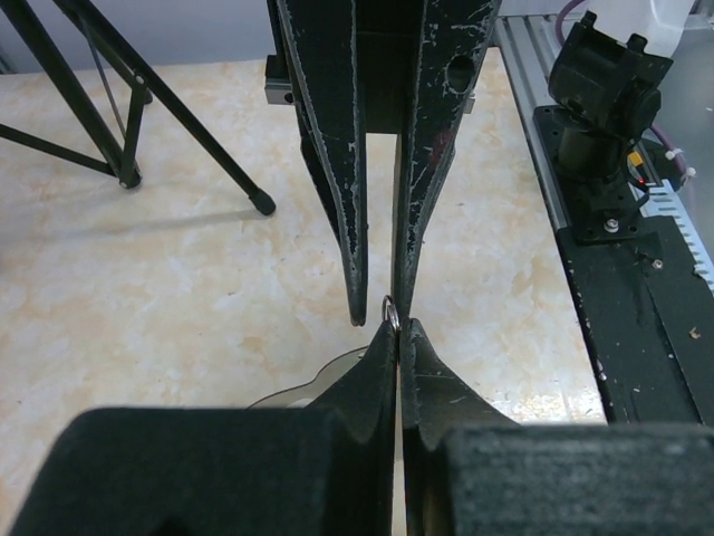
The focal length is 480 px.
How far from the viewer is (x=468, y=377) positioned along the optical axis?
1.234ft

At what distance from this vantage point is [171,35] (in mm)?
694

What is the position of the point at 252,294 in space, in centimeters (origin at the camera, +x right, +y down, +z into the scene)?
(-9.2, 2.4, 44.4)

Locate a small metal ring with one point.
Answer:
(392, 312)

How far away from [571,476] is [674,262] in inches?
18.23

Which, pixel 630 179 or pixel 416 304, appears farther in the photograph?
pixel 630 179

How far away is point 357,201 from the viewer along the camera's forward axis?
0.460 ft

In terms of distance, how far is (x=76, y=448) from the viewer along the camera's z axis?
3.5 cm

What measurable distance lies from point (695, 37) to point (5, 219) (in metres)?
0.864

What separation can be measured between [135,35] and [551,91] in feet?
1.912

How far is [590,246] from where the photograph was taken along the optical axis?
0.432 m

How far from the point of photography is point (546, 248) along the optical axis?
17.28 inches

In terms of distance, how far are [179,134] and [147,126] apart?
0.046 metres

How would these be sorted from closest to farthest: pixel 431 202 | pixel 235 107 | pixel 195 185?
1. pixel 431 202
2. pixel 195 185
3. pixel 235 107

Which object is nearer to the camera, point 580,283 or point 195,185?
point 580,283

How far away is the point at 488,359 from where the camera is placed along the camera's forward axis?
0.383 metres

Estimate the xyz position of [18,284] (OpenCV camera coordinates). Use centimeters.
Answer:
(-31.6, 1.5, 48.0)

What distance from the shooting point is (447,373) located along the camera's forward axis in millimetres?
102
